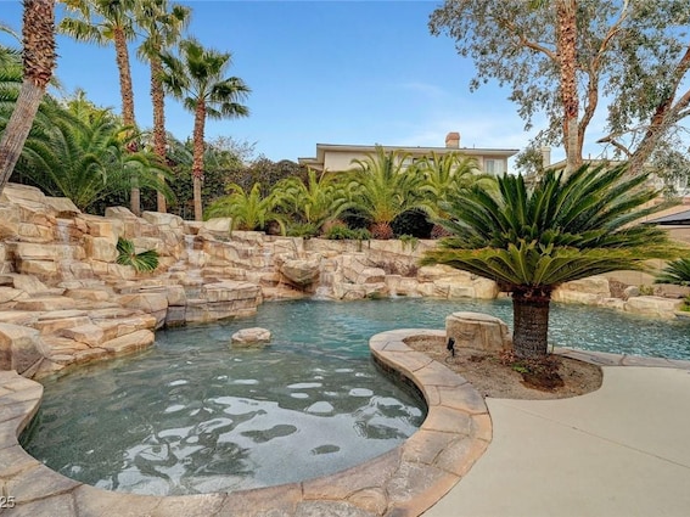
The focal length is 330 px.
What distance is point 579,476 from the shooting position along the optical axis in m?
1.91

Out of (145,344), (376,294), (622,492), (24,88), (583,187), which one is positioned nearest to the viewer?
(622,492)

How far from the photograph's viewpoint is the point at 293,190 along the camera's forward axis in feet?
44.9

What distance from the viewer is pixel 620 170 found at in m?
3.17

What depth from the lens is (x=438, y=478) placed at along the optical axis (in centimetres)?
190

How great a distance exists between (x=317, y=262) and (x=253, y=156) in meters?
14.8

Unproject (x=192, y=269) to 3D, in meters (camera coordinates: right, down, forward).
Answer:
(-4.64, 0.33, 10.06)

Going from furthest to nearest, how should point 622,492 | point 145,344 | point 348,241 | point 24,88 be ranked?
point 348,241 → point 145,344 → point 24,88 → point 622,492

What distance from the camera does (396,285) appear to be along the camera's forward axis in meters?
11.3

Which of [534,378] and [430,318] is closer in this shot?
[534,378]

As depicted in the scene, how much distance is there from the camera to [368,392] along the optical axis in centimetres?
362

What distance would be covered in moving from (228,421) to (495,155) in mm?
19733

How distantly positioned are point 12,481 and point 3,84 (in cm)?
666

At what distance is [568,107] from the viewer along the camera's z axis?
6.96 meters

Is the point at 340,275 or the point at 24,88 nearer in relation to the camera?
the point at 24,88

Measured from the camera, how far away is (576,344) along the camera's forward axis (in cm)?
562

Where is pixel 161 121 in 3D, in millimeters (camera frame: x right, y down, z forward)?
(-6842, -5108, 12256)

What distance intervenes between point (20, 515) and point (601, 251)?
4115 millimetres

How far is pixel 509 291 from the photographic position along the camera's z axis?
12.3 feet

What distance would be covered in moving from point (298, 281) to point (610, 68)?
11.0m

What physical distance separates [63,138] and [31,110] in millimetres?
4924

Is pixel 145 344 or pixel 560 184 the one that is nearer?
pixel 560 184

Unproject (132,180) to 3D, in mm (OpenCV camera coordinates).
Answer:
(-6190, -2259, 9546)
